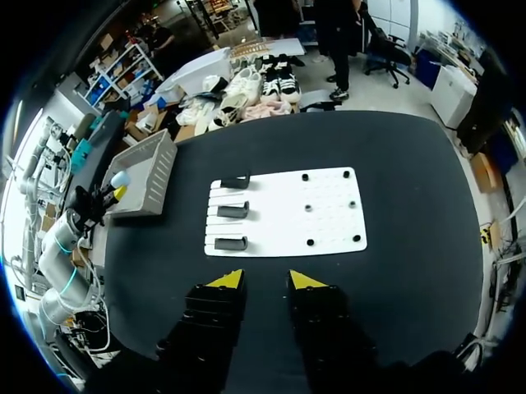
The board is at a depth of 31.0 centimetres.
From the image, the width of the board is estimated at 15.9 centimetres.
